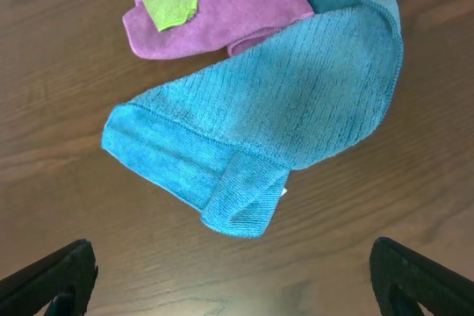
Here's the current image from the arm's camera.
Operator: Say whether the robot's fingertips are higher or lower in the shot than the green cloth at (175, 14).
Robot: The robot's fingertips are lower in the shot.
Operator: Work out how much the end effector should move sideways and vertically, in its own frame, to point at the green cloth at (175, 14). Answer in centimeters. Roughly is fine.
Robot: It's 5 centimeters to the left and 8 centimeters up.
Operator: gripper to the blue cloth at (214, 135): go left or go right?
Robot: Hmm, left.
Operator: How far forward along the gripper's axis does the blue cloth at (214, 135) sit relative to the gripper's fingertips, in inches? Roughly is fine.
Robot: Approx. 7 inches.
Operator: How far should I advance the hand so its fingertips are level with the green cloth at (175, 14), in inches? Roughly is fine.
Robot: Approx. 9 inches.
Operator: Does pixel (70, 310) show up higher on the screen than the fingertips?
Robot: No.
